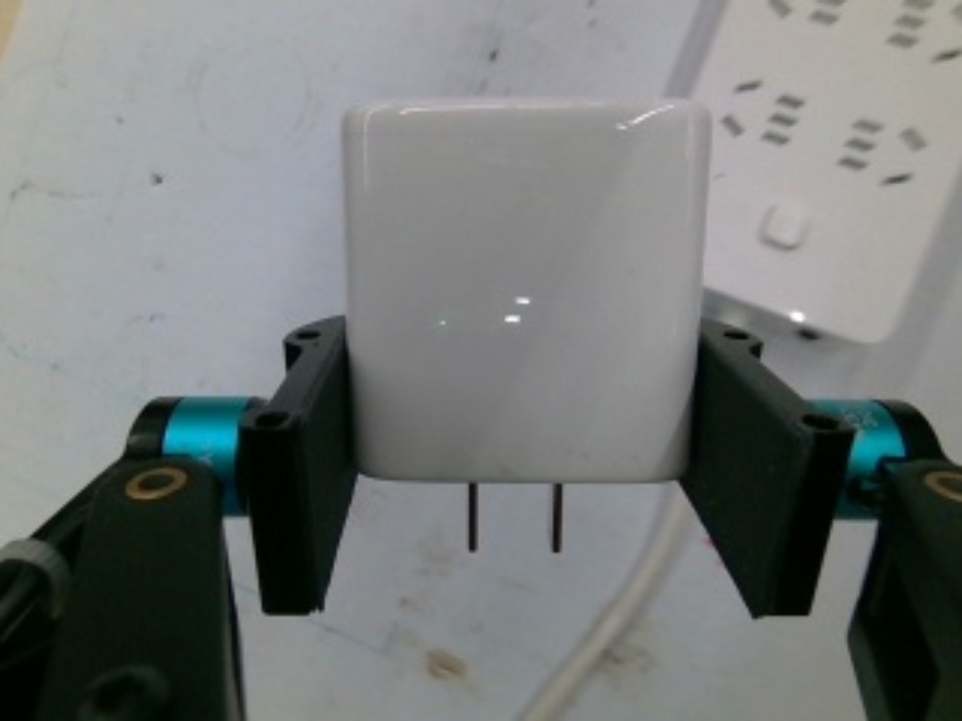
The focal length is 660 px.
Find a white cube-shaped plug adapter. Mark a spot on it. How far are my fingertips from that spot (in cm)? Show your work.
Where the fingertips would meet: pixel (512, 403), depth ≈ 11.4 cm
White cube-shaped plug adapter: pixel (524, 202), depth ≈ 8.6 cm
Forward = object depth − fingertip depth = 8.6 − 11.4 = -2.8 cm
Right of the fingertips ≈ -0.1 cm
Down from the fingertips ≈ -2.8 cm
Total distance = √(forward² + right² + down²) = √((-2.8)² + (-0.1)² + (-2.8)²) = 4.0 cm
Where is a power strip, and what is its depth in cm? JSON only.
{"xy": [843, 85], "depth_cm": 21.0}
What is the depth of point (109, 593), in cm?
5.6
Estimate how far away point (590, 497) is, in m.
0.246
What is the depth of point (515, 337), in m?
0.090
